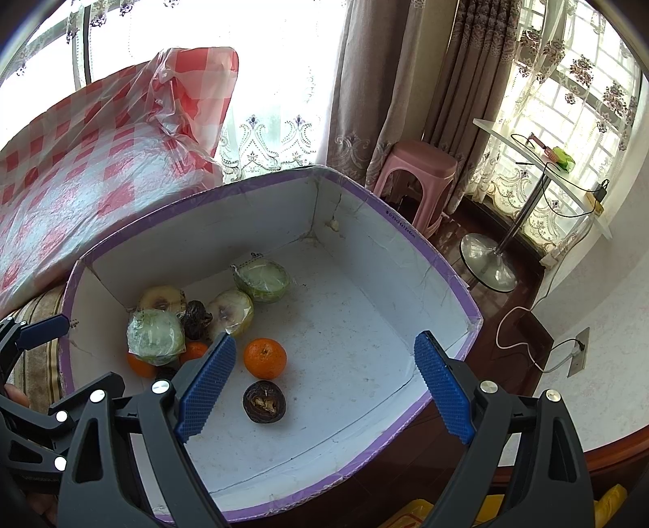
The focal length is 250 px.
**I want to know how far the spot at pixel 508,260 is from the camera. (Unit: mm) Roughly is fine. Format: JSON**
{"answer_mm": 1274}

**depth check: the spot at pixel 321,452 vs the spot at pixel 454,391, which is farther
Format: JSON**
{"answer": "spot at pixel 321,452"}

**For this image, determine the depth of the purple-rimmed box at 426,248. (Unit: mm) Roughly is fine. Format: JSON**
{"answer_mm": 214}

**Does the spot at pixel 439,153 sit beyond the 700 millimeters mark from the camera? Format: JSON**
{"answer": true}

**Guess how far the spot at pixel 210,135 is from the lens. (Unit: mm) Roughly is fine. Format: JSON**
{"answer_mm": 383}

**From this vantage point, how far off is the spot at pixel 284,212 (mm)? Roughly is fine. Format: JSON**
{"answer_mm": 303}

